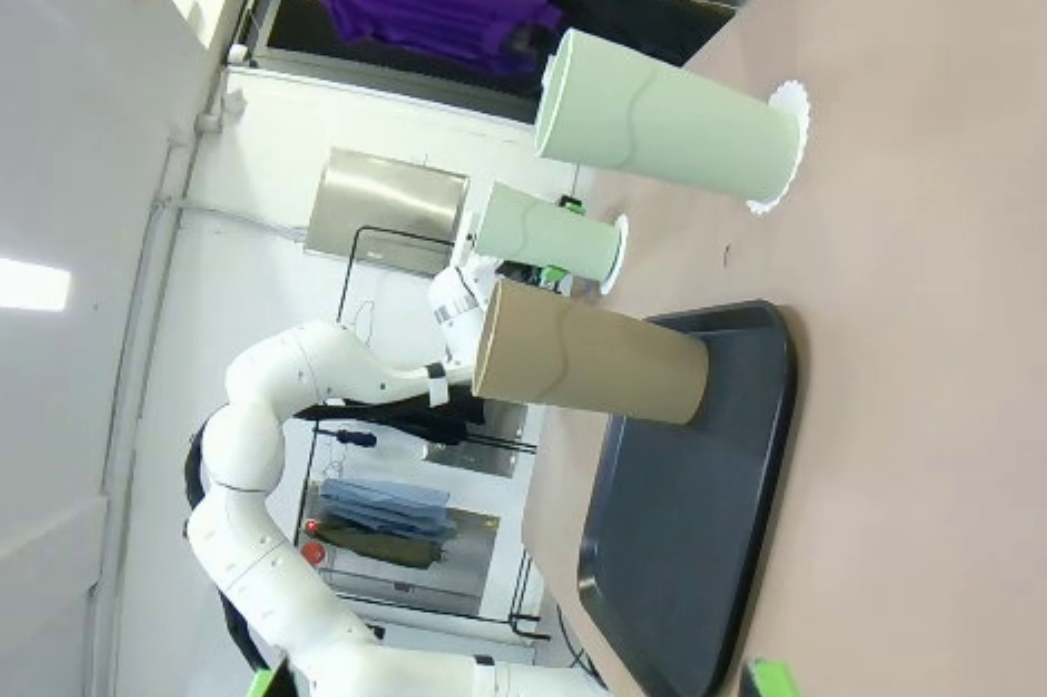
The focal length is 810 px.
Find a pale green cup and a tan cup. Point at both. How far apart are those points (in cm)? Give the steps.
Pale green cup: at (624, 112), depth ≈ 44.6 cm
Tan cup: at (551, 348), depth ≈ 53.1 cm
Offset in the image plane ≈ 13.8 cm
Depth offset = 53.1 - 44.6 = 8.5 cm
Total distance = sqrt(offset in the image plane^2 + depth offset^2) = sqrt(13.8^2 + 8.5^2) = 16.2 cm
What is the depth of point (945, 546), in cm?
28.1
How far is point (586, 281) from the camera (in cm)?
102.4
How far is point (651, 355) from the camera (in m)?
0.549
